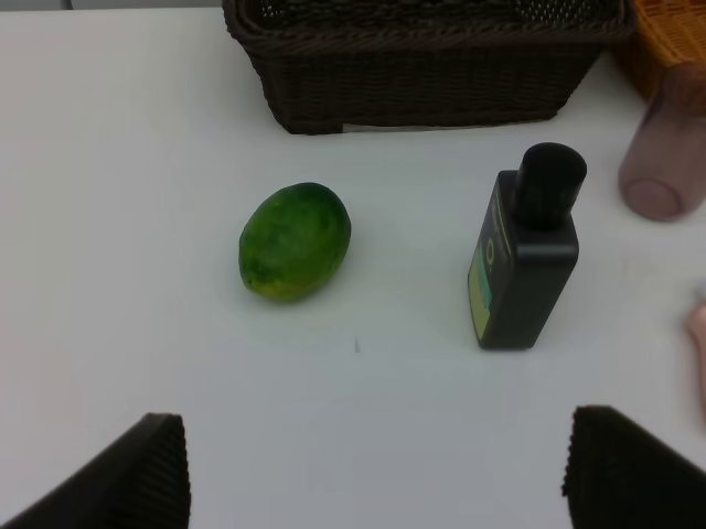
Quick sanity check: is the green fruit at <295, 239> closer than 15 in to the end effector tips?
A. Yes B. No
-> A
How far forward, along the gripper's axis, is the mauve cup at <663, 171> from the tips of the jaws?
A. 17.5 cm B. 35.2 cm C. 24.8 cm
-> B
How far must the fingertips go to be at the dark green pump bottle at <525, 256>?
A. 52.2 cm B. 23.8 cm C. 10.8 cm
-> B
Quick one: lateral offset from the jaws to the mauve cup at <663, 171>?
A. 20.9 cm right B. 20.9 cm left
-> A
